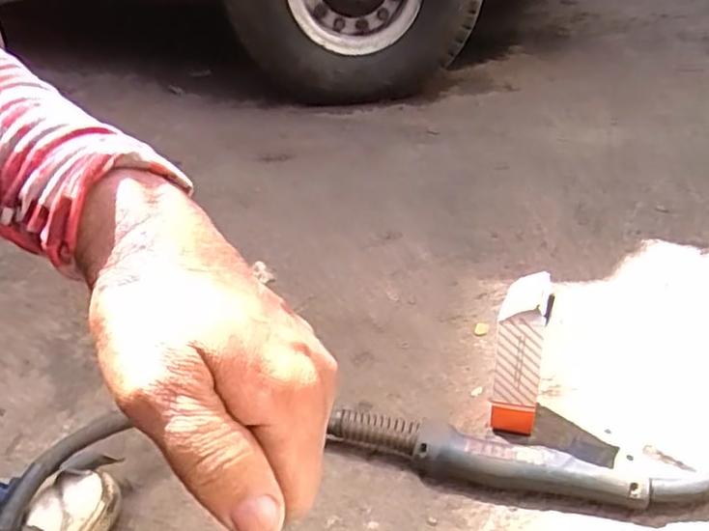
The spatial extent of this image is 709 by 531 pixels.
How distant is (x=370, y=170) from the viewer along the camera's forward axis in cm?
112.3

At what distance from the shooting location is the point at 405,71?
1.39 metres

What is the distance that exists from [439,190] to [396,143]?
217 mm

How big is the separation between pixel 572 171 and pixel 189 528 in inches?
29.74

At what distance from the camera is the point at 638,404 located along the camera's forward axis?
0.62m

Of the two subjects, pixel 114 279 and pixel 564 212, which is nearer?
pixel 114 279

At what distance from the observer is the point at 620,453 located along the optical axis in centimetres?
54.5

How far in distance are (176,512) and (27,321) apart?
381 millimetres

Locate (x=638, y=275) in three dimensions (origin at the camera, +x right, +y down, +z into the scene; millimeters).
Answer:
(337, 12, 795)

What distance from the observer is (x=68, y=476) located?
1.759 ft

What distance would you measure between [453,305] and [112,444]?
395 millimetres

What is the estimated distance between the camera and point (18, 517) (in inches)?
19.49

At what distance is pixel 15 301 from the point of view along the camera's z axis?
84.3 cm

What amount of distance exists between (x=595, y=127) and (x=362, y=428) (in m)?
0.85

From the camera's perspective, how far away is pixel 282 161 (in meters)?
1.23

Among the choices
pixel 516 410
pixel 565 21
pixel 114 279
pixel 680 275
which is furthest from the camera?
pixel 565 21

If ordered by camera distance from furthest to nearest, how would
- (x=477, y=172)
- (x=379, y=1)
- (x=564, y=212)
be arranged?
(x=379, y=1) → (x=477, y=172) → (x=564, y=212)

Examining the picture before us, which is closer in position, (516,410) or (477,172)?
(516,410)

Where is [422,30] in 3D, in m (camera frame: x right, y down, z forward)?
(0.135, -0.467, 1.327)

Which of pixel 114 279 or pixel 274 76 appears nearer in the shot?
pixel 114 279

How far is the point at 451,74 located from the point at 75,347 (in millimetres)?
1116

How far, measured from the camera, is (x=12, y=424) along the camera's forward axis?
657 mm

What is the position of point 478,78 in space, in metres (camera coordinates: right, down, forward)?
(0.281, -0.423, 1.515)
